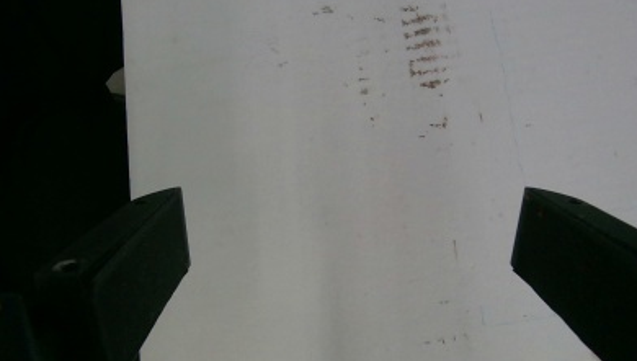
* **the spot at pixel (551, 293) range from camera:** 0.08 m
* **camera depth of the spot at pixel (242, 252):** 0.26 m
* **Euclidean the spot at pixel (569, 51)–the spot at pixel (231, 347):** 0.36 m
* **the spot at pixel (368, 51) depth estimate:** 0.28 m
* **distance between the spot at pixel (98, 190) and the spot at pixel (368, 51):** 0.31 m
